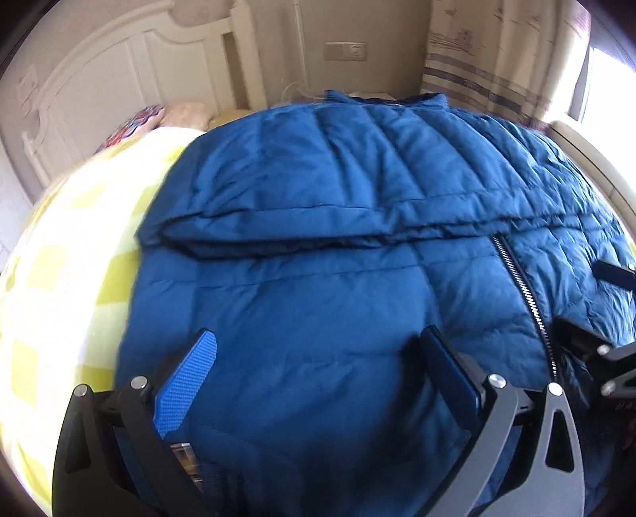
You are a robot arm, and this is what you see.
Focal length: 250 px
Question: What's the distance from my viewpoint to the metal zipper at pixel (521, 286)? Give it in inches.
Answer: 4.2

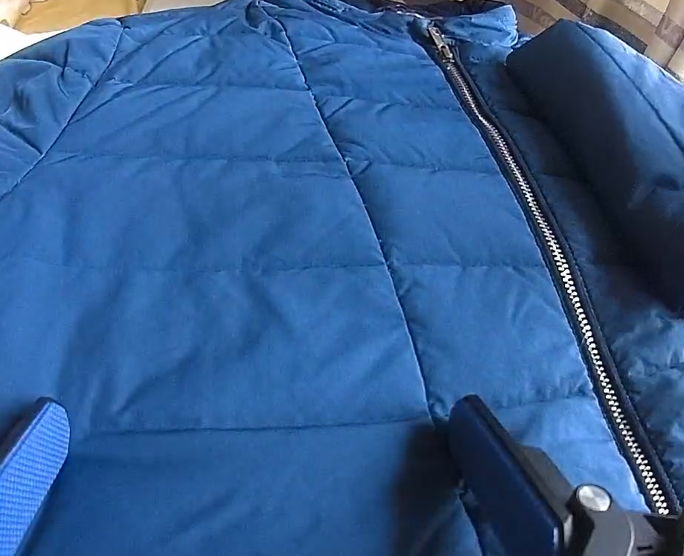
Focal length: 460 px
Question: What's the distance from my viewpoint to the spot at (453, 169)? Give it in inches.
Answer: 7.3

